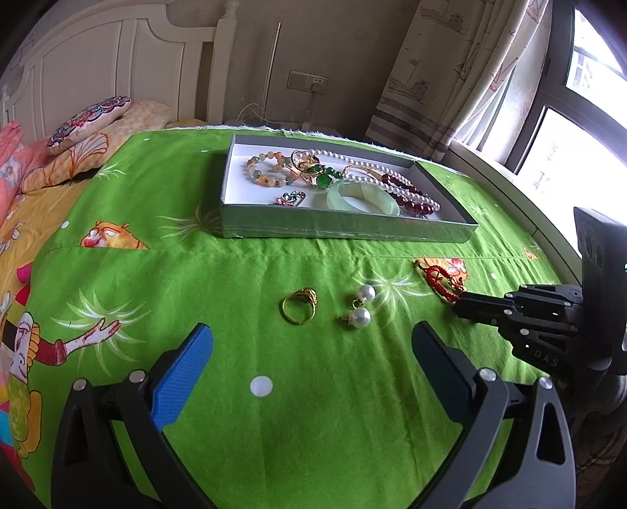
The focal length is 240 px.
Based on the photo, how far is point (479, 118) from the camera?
55.9 cm

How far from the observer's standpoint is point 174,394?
0.222ft

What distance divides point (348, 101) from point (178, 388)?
119.0cm

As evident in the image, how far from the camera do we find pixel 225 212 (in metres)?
0.17

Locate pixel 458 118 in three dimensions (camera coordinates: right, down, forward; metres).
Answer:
(0.424, -0.405, 0.520)

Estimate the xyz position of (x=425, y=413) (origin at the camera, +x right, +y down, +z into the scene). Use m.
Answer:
(0.072, 0.098, 0.117)

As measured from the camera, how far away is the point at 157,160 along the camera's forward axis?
253 mm

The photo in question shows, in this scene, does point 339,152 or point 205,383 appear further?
point 339,152

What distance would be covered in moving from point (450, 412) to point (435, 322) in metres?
0.12

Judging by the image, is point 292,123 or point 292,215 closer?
point 292,215

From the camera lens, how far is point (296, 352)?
0.13 metres

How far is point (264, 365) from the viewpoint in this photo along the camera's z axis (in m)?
0.12

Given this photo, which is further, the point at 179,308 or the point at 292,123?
the point at 292,123

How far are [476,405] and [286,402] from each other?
0.306 ft

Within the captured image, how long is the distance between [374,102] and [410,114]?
1.102 feet

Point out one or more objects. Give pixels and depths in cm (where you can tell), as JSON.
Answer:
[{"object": "jade bangle", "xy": [364, 195]}, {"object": "tray", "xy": [345, 229], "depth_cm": 20.5}, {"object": "gold ring", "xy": [299, 309]}, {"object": "bracelet", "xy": [441, 280]}]

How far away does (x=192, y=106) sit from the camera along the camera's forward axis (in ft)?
2.55

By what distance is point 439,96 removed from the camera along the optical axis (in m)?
0.64
